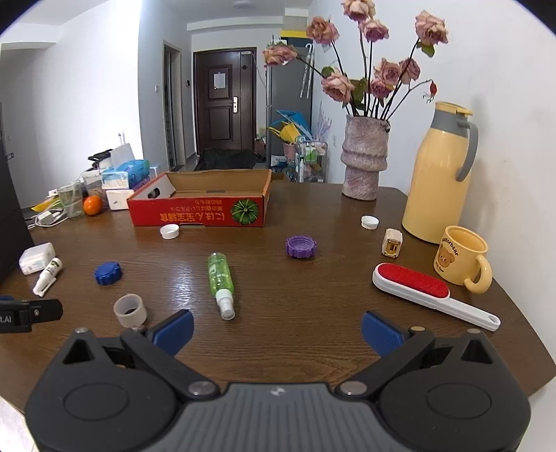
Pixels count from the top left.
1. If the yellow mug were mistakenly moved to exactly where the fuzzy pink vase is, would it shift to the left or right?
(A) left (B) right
(A) left
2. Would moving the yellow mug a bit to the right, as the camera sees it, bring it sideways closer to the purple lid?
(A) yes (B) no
(B) no
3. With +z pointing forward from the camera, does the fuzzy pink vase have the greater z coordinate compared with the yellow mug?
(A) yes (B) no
(A) yes
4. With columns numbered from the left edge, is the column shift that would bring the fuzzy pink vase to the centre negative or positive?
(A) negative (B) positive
(A) negative
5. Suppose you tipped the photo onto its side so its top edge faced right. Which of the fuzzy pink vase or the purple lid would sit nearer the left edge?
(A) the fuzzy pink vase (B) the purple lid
(B) the purple lid
